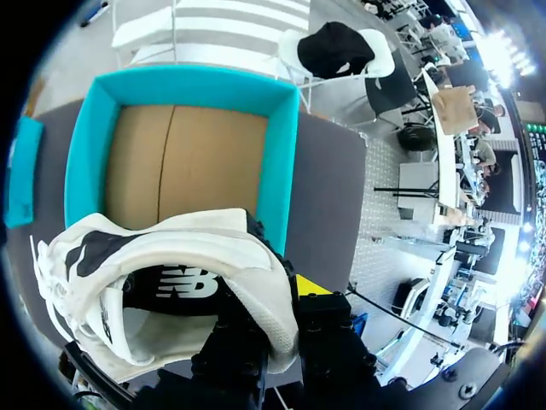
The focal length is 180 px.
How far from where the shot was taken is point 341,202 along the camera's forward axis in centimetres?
47.5

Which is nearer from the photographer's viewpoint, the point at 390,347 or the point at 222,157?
the point at 222,157

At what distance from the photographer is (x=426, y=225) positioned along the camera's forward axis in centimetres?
222.7

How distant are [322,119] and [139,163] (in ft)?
1.47

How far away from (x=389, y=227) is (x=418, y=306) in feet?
5.16

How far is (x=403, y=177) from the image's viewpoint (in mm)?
1721

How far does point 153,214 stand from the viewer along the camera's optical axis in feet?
0.95

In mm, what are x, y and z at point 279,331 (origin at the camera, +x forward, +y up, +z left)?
(63, -51, 2)

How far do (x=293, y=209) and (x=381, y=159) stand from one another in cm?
162.6

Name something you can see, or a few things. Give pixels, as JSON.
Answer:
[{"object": "white shoe", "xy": [171, 282]}]

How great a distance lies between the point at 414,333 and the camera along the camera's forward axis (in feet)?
8.38

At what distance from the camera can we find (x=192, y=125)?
0.30 meters

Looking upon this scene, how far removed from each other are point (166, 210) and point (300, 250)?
12.66 inches

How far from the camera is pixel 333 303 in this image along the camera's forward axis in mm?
78

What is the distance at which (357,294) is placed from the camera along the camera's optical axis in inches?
54.33

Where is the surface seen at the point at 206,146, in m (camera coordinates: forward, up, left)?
(0.319, 0.127, 0.155)

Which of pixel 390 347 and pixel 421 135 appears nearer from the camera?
pixel 421 135

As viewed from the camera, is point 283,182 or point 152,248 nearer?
point 152,248
